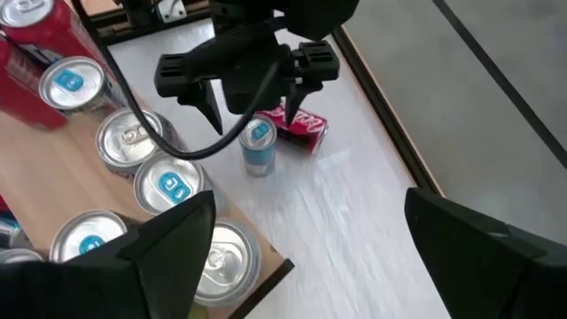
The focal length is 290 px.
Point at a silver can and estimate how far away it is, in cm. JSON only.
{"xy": [80, 89], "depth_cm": 23.8}
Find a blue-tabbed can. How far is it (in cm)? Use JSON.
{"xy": [259, 134], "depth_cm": 38.8}
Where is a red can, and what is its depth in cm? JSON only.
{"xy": [304, 134], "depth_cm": 46.9}
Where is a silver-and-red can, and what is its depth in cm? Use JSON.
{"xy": [42, 26], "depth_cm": 27.7}
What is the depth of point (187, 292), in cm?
8.1
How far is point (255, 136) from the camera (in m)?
0.39
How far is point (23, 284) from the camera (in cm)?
3.4
